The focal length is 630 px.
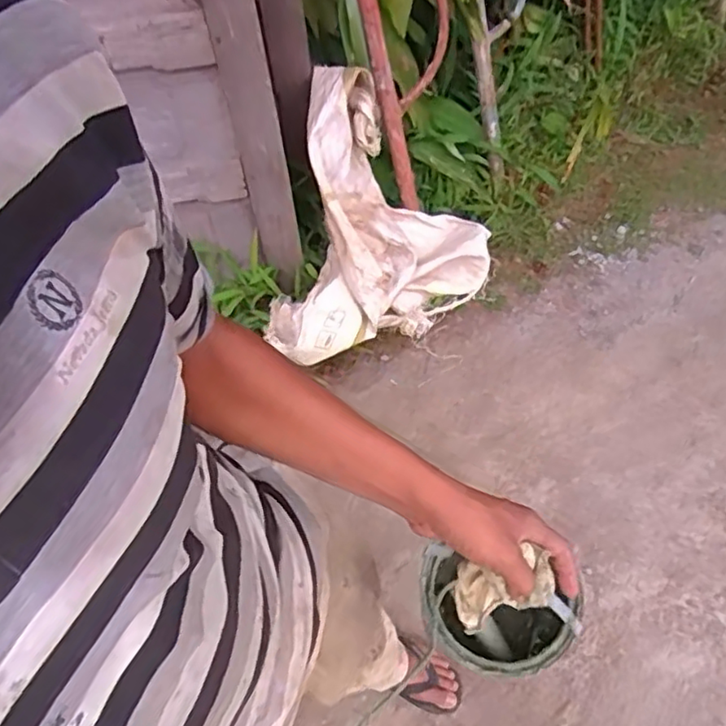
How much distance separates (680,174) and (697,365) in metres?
0.61

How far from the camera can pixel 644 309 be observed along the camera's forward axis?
1.63m

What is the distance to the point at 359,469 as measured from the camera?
20.05 inches

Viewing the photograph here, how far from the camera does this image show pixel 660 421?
1476 millimetres

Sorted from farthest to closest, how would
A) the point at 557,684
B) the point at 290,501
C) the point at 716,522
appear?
1. the point at 716,522
2. the point at 557,684
3. the point at 290,501

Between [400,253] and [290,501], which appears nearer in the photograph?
[290,501]

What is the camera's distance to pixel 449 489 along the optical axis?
50.5cm

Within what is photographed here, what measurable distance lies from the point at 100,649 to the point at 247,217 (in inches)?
52.84

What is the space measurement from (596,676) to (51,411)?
128.7 cm

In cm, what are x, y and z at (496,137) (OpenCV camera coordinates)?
(35.6, -60.2, 169.4)

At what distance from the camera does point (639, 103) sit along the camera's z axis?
1945 mm

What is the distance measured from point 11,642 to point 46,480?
0.190 feet

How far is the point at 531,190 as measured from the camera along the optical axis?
177.7 centimetres

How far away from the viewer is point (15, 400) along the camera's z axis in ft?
0.69

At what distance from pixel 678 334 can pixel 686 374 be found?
11.6 cm

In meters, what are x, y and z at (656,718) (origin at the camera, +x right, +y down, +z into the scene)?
(0.546, 0.661, 1.180)

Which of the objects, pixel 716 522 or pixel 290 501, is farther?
pixel 716 522

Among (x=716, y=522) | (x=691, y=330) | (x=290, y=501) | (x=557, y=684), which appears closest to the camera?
(x=290, y=501)

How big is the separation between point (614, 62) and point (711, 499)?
132.4cm

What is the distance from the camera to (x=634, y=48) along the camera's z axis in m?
2.02

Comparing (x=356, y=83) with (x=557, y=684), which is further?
(x=356, y=83)

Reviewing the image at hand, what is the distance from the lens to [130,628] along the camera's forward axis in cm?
29.0

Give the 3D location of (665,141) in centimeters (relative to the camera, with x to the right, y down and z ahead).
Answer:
(92.1, -67.6, 193.0)
